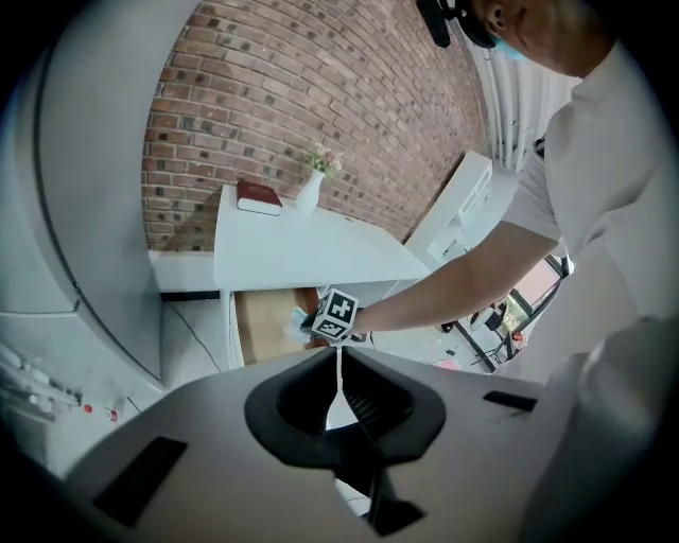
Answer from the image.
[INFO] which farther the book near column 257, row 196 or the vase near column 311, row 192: vase
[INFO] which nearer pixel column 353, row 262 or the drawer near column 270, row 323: drawer near column 270, row 323
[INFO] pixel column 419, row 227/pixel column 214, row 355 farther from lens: pixel column 419, row 227
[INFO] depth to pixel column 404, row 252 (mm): 1198
